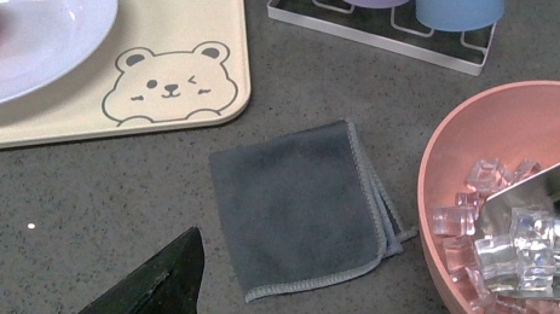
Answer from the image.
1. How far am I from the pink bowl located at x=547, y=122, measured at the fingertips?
roughly 11.1 inches
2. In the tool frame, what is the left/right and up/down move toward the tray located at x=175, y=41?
left 7.2 inches / down 3.6 inches
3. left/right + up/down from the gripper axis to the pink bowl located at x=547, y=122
right 5.2 inches / down 3.9 inches
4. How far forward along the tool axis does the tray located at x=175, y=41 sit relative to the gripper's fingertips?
roughly 14.9 inches
